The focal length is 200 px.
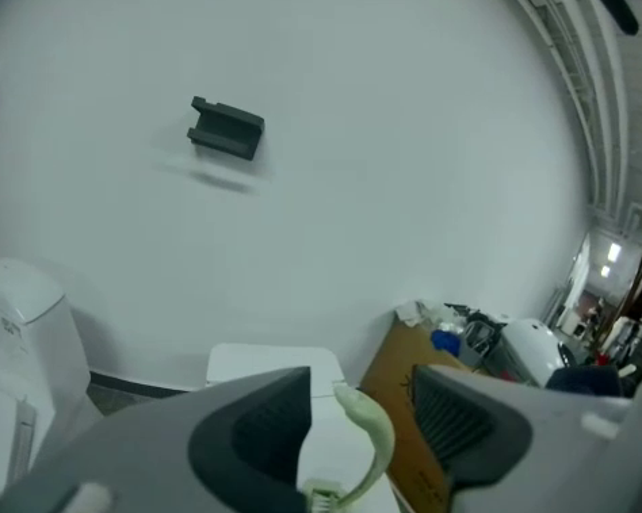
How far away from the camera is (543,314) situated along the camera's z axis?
5.939 feet

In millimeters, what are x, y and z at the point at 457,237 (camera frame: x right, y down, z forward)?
(616, -95, 802)

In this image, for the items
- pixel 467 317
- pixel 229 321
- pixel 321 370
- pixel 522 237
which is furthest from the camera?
pixel 522 237

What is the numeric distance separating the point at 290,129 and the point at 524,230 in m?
1.488

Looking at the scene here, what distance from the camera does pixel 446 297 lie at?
929 mm

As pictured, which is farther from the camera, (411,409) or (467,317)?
(467,317)

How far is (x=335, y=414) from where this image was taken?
46.4 cm

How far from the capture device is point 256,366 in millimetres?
550

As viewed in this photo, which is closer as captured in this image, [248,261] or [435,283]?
[248,261]

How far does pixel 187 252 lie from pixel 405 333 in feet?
2.860

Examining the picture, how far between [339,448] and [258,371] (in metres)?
0.299

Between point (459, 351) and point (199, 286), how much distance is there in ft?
3.052

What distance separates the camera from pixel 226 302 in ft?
2.184

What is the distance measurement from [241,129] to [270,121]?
3.17 inches

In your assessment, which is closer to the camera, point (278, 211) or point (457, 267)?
point (278, 211)

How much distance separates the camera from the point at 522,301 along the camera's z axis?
4.278 feet

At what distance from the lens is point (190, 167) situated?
506 millimetres

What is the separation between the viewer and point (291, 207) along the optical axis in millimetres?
610

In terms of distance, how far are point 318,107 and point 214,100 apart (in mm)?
281

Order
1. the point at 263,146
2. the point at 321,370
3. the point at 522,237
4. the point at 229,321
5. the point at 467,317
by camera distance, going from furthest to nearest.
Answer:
the point at 522,237 → the point at 467,317 → the point at 229,321 → the point at 321,370 → the point at 263,146

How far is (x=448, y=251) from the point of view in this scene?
2.686 ft

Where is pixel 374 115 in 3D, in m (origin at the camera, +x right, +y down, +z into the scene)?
(0.149, -0.441, 0.553)

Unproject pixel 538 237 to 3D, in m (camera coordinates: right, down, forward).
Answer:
(1.633, -0.177, 1.029)
